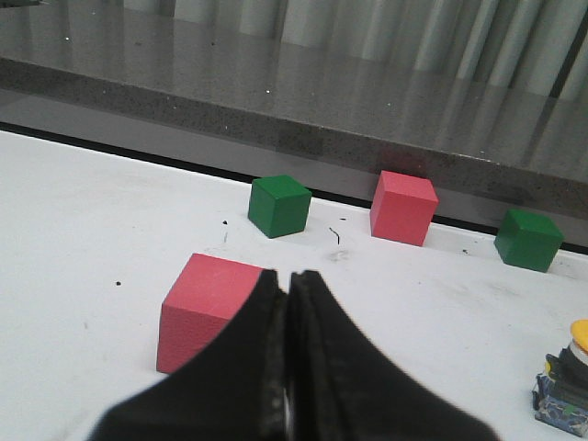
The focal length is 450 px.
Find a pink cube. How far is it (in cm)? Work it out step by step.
Position in the image: (405, 202)
Edges: (396, 241), (411, 176)
Size in the image = √((411 − 396)² + (241 − 176)²) = 67 px
Real size ≈ 8.0 cm
Depth = focal length × real size ÷ size in the image = 450 × 8.0 ÷ 67 = 53.7 cm
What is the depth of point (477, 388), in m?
0.344
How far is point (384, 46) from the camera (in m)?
1.107
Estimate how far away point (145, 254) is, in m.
0.417
